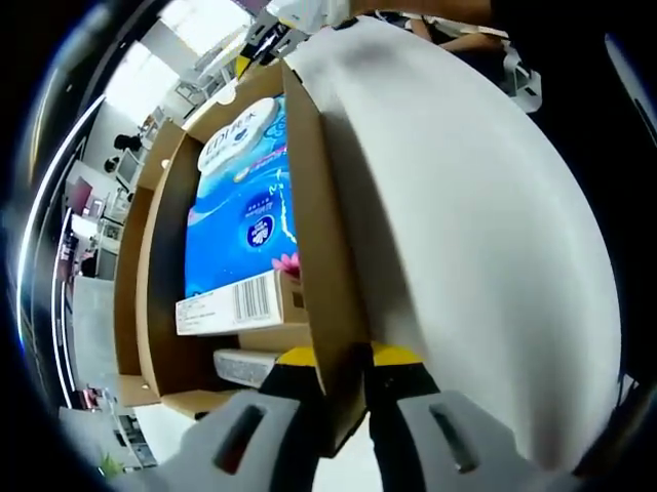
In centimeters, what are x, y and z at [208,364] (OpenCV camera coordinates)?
(-12.7, 11.2, 15.6)

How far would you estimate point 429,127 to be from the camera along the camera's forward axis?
17.1 cm

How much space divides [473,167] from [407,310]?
12.8cm

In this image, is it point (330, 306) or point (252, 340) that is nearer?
point (330, 306)

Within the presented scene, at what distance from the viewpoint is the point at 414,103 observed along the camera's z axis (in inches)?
7.32

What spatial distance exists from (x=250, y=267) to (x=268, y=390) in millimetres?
83

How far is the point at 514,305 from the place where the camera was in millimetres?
111

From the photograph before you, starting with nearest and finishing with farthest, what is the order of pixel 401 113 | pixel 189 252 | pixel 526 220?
pixel 526 220 → pixel 189 252 → pixel 401 113

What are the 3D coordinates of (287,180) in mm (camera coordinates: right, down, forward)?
(-36, -45, 139)

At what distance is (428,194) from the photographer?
156 mm

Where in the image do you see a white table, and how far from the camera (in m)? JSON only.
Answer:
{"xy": [482, 227], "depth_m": 0.134}

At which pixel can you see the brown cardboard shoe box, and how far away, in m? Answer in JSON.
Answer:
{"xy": [155, 256], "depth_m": 0.144}

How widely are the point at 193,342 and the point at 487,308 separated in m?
0.244

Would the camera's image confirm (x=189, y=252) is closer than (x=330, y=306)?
No

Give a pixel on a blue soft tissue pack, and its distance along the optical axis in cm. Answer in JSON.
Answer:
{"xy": [241, 205], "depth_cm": 14.9}

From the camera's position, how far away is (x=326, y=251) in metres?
0.119

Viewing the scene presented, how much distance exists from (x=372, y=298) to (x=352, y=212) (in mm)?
71

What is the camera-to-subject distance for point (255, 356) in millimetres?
139

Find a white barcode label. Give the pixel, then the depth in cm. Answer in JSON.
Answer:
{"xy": [231, 304], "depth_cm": 11.2}

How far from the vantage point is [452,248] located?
0.139 m

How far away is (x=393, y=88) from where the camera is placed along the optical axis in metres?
0.203
